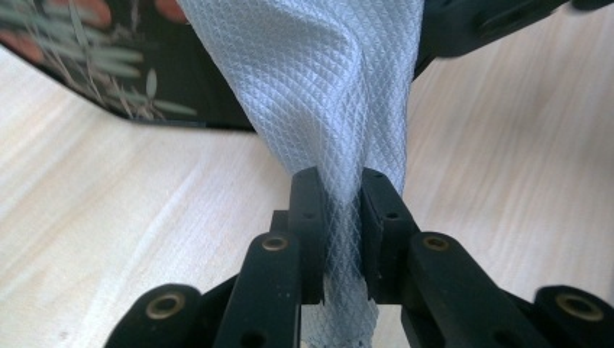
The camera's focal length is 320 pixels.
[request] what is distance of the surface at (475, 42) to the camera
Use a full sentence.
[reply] The camera is separated from the surface at (475, 42) by 0.111m.
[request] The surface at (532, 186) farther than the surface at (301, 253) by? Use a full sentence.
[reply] Compared with the surface at (301, 253), the surface at (532, 186) is farther from the lens by 0.119m.
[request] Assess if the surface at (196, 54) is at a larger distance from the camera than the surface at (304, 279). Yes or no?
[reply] Yes.
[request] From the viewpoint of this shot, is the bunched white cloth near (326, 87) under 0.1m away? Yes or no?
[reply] Yes.
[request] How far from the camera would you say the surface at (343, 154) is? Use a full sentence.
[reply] The depth of the surface at (343, 154) is 0.079m.
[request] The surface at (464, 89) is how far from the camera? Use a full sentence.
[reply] The distance from the camera to the surface at (464, 89) is 0.202m.
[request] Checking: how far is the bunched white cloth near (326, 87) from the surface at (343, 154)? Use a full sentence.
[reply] As the crow flies, the bunched white cloth near (326, 87) to the surface at (343, 154) is 0.018m.
